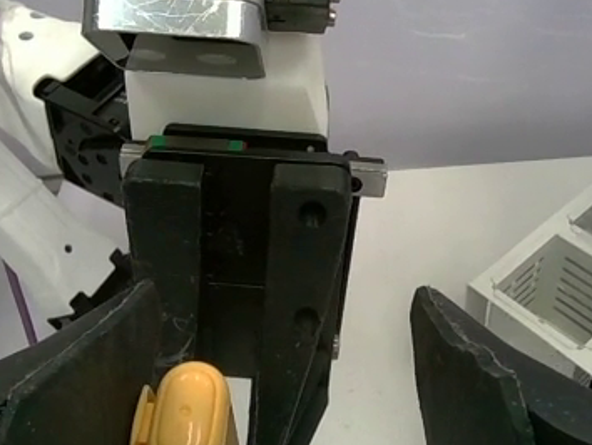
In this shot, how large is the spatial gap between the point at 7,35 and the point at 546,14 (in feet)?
1.809

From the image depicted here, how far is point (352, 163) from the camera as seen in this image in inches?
7.83

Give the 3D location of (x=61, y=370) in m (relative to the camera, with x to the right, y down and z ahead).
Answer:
(-0.034, 0.021, 0.094)

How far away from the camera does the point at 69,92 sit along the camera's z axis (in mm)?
311

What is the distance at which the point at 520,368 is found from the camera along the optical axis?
96 mm

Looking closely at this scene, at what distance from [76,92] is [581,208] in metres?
0.393

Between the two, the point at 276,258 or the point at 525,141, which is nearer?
the point at 276,258

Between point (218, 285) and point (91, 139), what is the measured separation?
0.436 feet

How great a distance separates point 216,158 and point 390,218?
0.552 metres

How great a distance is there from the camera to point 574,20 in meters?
0.684

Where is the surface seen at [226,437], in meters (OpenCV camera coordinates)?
(-0.013, 0.042, 0.127)

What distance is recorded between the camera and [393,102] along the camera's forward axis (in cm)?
76.7

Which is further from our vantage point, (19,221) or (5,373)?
(19,221)

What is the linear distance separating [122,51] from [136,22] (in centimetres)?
1.8

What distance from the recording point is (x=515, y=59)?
720 mm

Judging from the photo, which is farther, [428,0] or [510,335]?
[428,0]

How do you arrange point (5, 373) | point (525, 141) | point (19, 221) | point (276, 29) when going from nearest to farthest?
point (5, 373) < point (276, 29) < point (19, 221) < point (525, 141)

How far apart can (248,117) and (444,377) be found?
10.5 centimetres

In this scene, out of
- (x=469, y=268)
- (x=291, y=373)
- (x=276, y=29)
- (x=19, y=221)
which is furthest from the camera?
(x=469, y=268)

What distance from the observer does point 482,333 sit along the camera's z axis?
0.113 metres

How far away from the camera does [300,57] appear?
0.598ft

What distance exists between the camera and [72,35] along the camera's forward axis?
1.103 feet

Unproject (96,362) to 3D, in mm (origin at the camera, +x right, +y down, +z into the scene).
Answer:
(-32, 23, 107)
